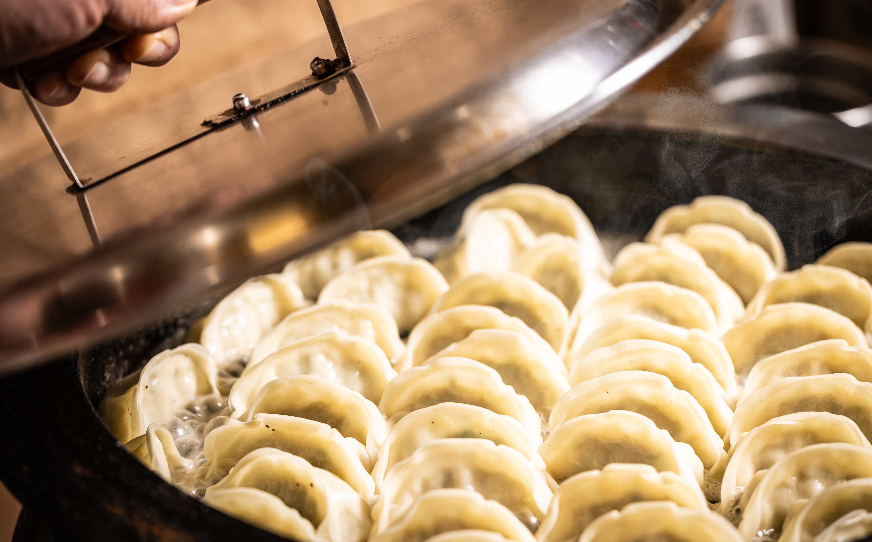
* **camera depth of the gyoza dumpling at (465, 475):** 45.7cm
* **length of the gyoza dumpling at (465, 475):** 8.0cm
